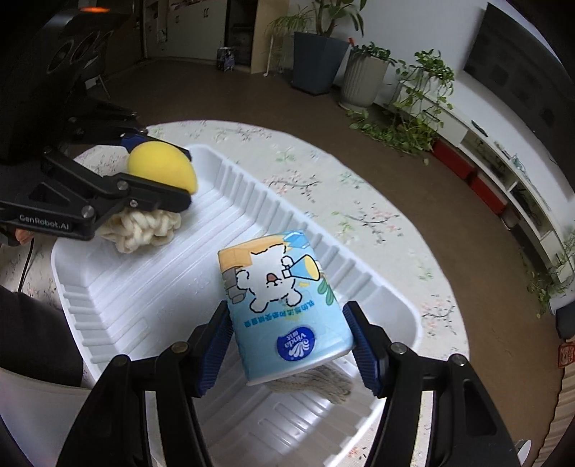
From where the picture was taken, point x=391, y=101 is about 120.3 centimeters away.
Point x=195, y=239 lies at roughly 17.5 centimeters from the camera.
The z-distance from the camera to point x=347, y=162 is 101.3 centimeters.
